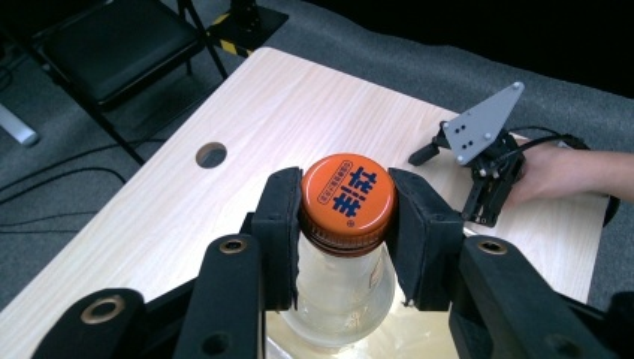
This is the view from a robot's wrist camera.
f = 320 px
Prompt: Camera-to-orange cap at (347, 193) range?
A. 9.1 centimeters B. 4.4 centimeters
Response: A.

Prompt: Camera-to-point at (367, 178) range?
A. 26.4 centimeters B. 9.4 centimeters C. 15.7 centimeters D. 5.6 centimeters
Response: B.

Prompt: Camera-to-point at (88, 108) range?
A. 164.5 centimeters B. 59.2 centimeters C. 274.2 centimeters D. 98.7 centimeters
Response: D.

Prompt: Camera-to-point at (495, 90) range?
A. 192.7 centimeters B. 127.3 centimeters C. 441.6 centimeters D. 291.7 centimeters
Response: B.

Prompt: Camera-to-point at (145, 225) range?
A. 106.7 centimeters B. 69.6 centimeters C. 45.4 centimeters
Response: C.

